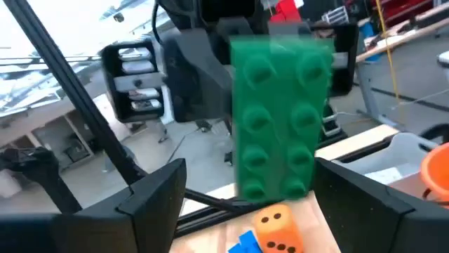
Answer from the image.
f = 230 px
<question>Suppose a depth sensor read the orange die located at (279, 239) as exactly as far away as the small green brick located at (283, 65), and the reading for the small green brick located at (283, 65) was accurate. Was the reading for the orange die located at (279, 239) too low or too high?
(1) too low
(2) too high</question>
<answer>(1)</answer>
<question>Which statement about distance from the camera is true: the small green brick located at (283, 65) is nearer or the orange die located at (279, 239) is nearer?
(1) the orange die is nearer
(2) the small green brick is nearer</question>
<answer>(2)</answer>
